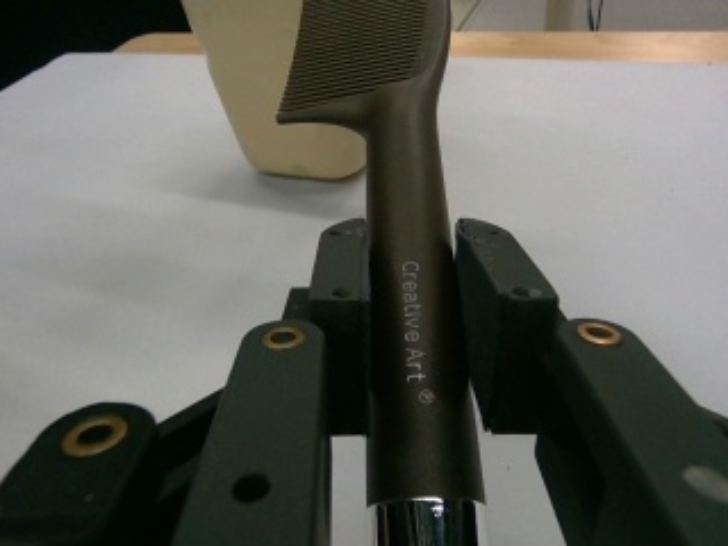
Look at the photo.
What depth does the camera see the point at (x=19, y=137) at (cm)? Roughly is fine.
~42cm

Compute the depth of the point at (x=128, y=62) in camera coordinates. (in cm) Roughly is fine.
~52cm

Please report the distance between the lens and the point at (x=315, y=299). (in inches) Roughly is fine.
~3in

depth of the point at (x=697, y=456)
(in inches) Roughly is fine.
~2in

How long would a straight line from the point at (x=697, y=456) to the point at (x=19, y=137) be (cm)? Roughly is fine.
~51cm

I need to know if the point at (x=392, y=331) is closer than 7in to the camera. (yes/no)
yes

